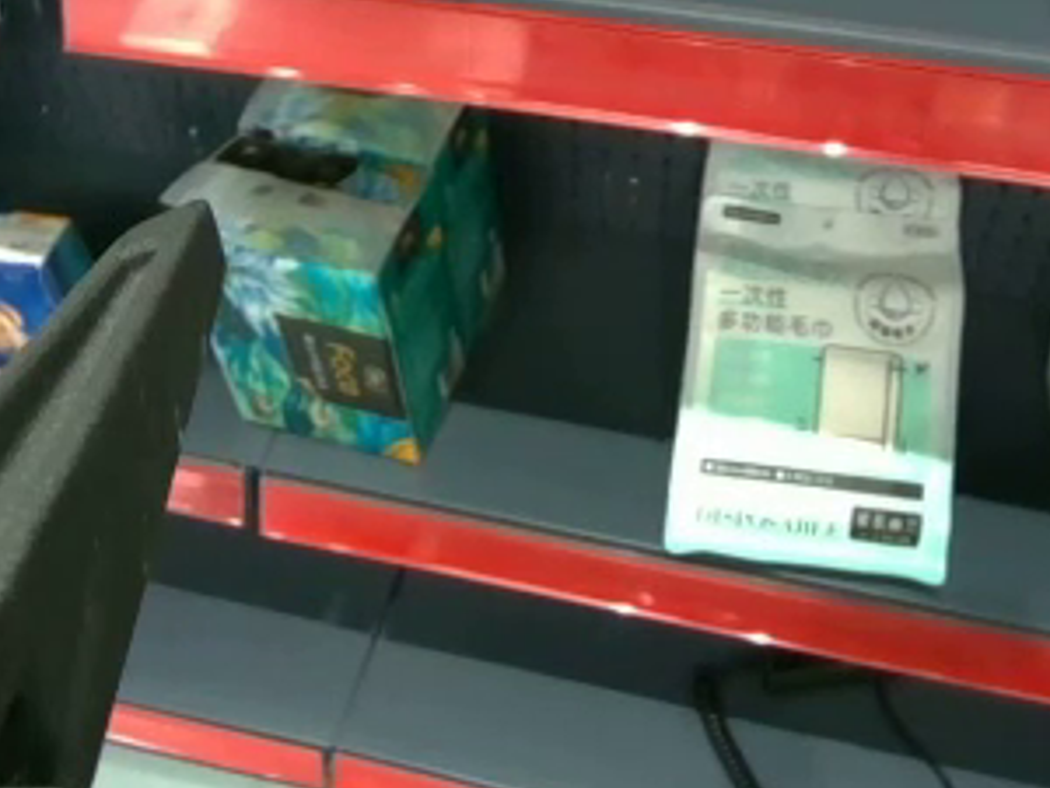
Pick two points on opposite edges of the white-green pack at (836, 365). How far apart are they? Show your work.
Real size ≈ 16.4 cm
Edges: (692, 349), (957, 379)
Size in pixels = √((957 − 692)² + (379 − 349)²) = 267 px
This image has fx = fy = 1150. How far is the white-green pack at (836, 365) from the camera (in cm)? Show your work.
Distance = focal length × real size ÷ size in pixels = 1150 × 16.4 ÷ 267 = 70.6 cm
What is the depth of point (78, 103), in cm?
87.0
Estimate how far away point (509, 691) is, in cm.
98.6
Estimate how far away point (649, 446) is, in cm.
76.4
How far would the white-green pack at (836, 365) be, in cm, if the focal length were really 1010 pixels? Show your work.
Distance = focal length × real size ÷ size in pixels = 1010 × 16.4 ÷ 267 = 62.0 cm
